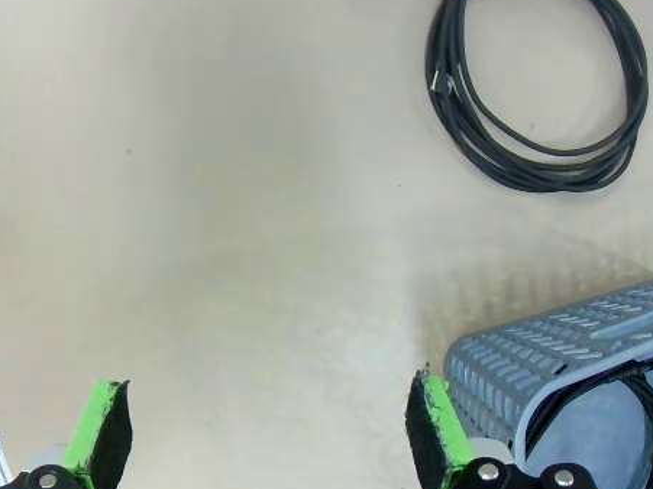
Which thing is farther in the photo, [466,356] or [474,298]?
[474,298]

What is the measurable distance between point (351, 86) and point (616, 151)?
0.184m

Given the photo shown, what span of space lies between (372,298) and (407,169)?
0.080 m

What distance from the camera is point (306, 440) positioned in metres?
0.316

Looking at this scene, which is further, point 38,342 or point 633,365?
point 633,365

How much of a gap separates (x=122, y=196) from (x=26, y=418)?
0.165 m

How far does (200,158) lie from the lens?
29.8cm

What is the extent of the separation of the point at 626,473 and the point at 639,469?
1.5 centimetres

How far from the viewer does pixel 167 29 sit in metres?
0.291

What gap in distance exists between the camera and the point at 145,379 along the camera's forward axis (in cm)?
30.2

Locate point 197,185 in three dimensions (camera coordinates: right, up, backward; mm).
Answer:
(-75, 34, -299)

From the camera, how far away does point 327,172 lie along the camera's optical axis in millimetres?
307

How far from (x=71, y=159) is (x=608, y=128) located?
35.7 centimetres

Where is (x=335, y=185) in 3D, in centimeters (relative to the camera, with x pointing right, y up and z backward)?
(0.5, 3.4, -30.8)

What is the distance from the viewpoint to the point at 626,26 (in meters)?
0.308

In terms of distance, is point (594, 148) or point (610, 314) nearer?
point (610, 314)

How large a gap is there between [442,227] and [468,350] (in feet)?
0.250

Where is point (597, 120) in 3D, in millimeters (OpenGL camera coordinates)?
(190, 85, -326)

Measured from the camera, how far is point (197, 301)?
30.3 centimetres

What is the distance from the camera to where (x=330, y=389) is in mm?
315

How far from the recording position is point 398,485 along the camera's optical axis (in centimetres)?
32.5
